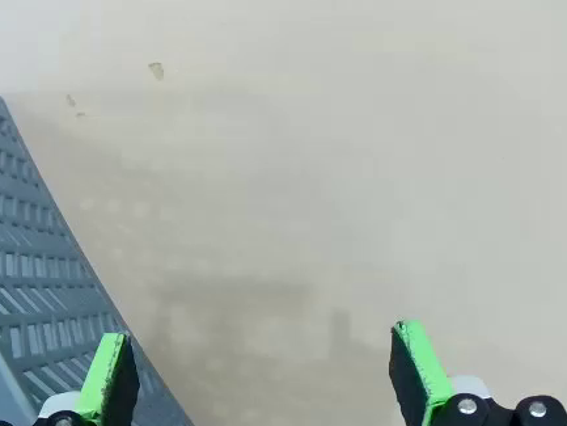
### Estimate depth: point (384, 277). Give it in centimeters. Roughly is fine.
25

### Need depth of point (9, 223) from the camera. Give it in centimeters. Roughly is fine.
19

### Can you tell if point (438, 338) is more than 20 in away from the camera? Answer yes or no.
No.

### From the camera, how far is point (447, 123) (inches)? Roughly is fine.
10

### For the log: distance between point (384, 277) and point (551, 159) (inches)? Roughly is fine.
5

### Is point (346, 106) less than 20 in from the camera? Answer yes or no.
Yes.

